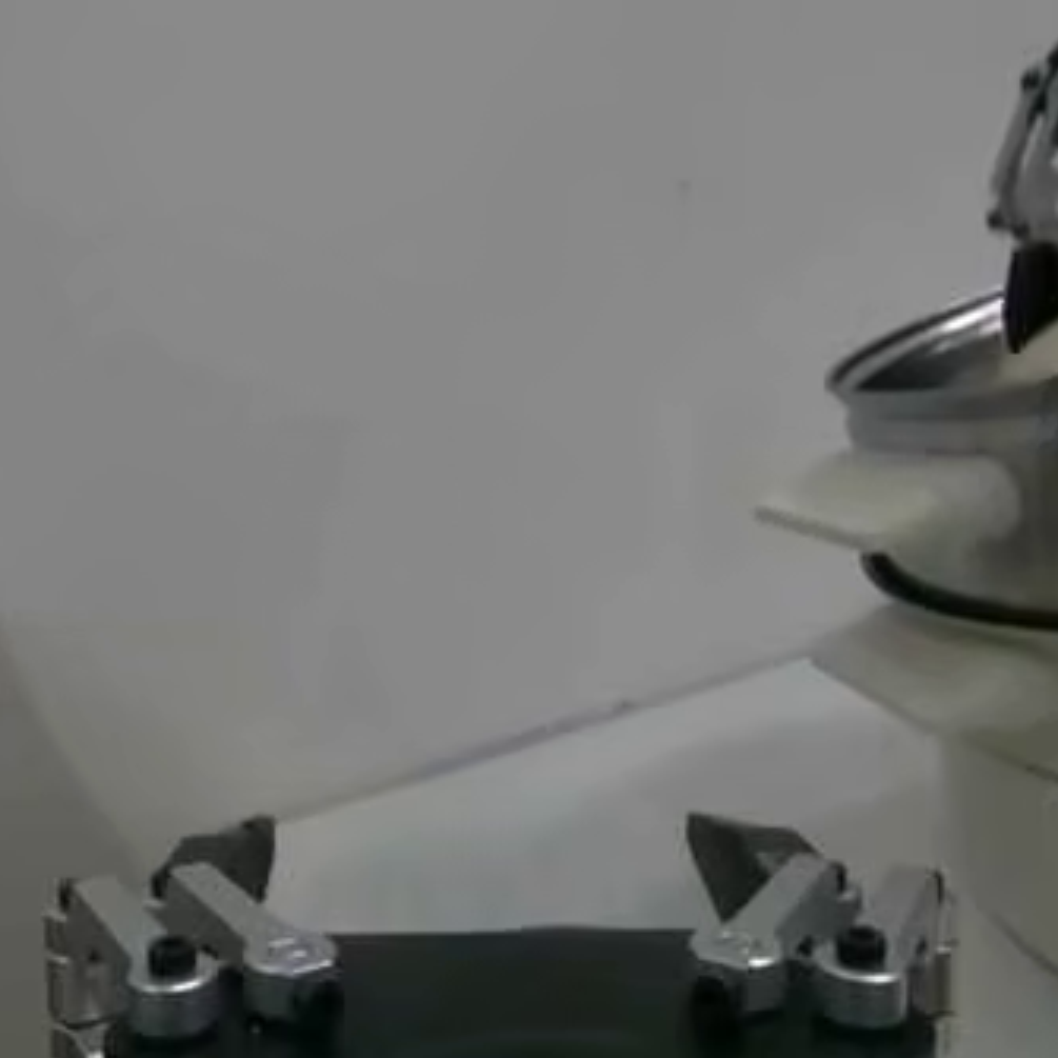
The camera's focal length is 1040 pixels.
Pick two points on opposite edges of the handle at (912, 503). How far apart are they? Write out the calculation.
True size ≈ 8.1 cm
Edges: (762, 503), (1018, 503)
Size in pixels = 1018 − 762 = 256 px
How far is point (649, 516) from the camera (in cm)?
69.7
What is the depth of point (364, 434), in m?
0.686
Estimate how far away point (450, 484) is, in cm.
69.4
